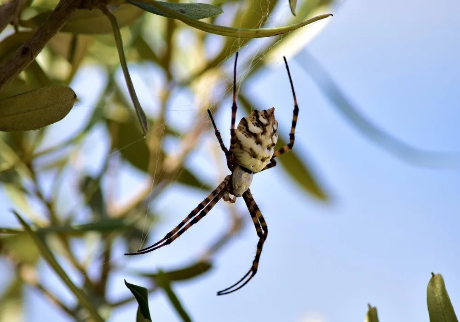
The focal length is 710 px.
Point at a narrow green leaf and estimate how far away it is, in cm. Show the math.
Pixel: (125, 71)
Endpoints: (106, 8), (146, 135)
Apparent size = √((146 − 106)² + (135 − 8)²) = 133 px
Actual size ≈ 3.5 cm
Distance from the camera = focal length × actual size / apparent size = 710 × 3.5 / 133 = 18.7 cm
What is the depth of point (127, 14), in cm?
21.7
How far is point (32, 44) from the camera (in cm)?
17.5
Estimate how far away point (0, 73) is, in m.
0.173
